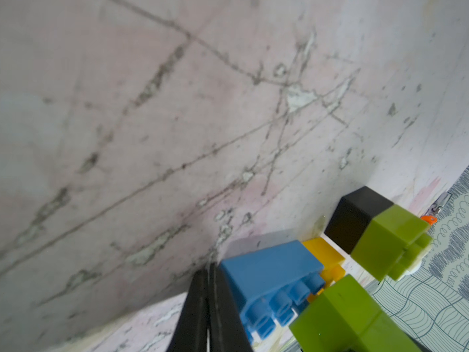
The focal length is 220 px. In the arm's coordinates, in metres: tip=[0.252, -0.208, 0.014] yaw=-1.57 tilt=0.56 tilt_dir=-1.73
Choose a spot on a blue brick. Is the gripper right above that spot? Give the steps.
Blue brick: at (273, 275)
Where the gripper would land: (204, 276)
Offset right in the image ≈ 0.028 m
Offset up in the image ≈ -0.002 m
Image right, in the arm's axes = (cos(yaw), sin(yaw)) = (cos(-1.57), sin(-1.57)) = (0.001, -1.000)
Image up, in the arm's axes = (-sin(yaw), cos(yaw)) = (1.000, 0.001)
Move = offset right × image right + offset up × image up = 0.028 × (0.001, -1.000) + (-0.002) × (1.000, 0.001) = (-0.002, -0.028) m
Target = tip + move = (0.252, -0.208) + (-0.002, -0.028) = (0.250, -0.236) m
Distance to move = √((-0.002)² + (-0.028)²) = 0.028 m
Lined up (within 0.02 m)? 0.028 ≥ 0.02, so no
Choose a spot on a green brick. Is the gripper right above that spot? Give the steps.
Green brick: at (394, 238)
Where the gripper would land: (204, 276)
Offset right in the image ≈ 0.101 m
Offset up in the image ≈ -0.006 m (measured parallel to the ground, though from here the point appears above the landing spot)
Image right, in the arm's axes = (cos(yaw), sin(yaw)) = (cos(-1.57), sin(-1.57)) = (0.001, -1.000)
Image up, in the arm's axes = (-sin(yaw), cos(yaw)) = (1.000, 0.001)
Move = offset right × image right + offset up × image up = 0.101 × (0.001, -1.000) + (-0.006) × (1.000, 0.001) = (-0.006, -0.101) m
Target = tip + move = (0.252, -0.208) + (-0.006, -0.101) = (0.246, -0.309) m
Distance to move = √((-0.006)² + (-0.101)²) = 0.101 m
Lined up (within 0.02 m)? 0.101 ≥ 0.02, so no
